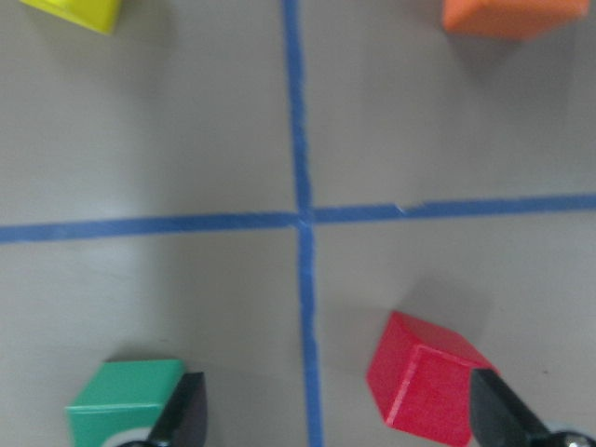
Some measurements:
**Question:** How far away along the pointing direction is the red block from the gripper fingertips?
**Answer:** ~6 cm

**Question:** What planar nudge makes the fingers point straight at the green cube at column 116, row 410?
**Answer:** 10 cm to the left, 4 cm down

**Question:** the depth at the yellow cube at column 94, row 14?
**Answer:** ~20 cm

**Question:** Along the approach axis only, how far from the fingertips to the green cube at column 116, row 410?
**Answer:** ~5 cm

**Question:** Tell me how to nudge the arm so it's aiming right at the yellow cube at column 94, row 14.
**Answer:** 11 cm to the left, 15 cm up

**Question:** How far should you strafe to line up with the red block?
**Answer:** 5 cm to the right

